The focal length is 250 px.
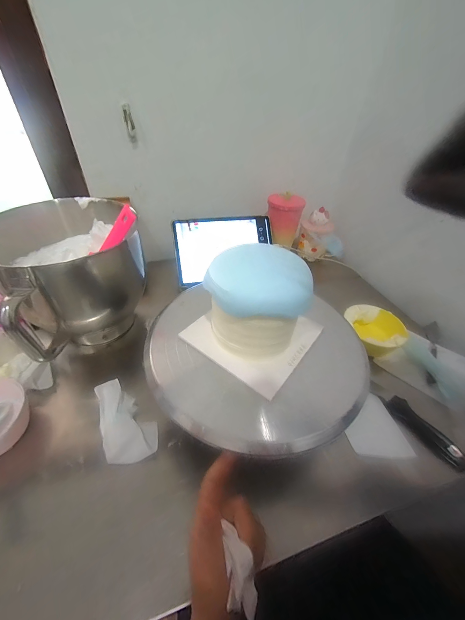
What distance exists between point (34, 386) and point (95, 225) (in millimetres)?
316

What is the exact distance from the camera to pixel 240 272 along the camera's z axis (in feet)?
0.88

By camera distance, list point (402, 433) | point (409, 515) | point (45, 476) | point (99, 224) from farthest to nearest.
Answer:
1. point (409, 515)
2. point (99, 224)
3. point (402, 433)
4. point (45, 476)

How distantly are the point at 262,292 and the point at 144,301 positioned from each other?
441mm

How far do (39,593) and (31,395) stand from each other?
0.848 feet

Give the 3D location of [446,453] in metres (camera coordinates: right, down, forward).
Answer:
(0.312, 0.209, 0.364)

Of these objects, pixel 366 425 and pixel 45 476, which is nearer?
pixel 45 476

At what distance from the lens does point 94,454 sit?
1.177ft

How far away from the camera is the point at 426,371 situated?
0.47m

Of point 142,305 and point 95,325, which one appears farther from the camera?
point 142,305

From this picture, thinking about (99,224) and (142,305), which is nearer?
(99,224)

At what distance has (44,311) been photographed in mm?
401

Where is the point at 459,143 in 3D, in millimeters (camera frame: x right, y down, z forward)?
(126, -92, 138)

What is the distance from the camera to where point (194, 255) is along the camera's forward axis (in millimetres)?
629

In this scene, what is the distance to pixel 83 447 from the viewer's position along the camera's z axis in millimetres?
372

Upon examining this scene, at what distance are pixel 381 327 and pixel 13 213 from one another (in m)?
0.71

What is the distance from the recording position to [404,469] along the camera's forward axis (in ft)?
1.20

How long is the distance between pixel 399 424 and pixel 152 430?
15.22 inches

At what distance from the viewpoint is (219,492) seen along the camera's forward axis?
23.8 centimetres

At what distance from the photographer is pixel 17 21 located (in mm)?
411

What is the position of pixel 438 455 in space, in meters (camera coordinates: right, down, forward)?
(0.304, 0.214, 0.368)

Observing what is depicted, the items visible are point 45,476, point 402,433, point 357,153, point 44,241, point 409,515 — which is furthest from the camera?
point 357,153

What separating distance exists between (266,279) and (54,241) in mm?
433
